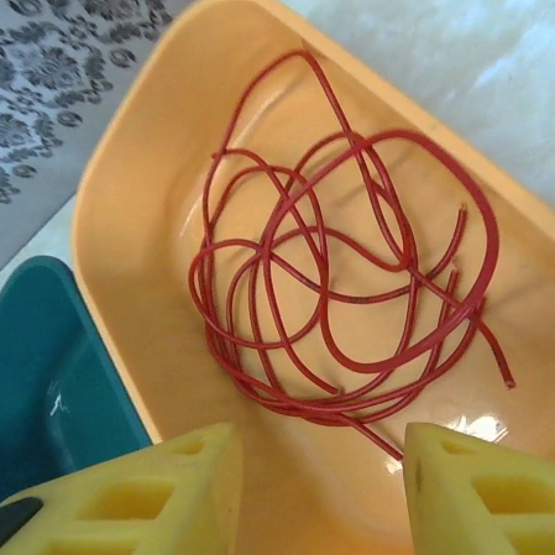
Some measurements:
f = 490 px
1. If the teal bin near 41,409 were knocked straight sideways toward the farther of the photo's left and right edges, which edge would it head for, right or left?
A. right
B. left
A.
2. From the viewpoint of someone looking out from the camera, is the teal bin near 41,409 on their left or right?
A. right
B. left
B.
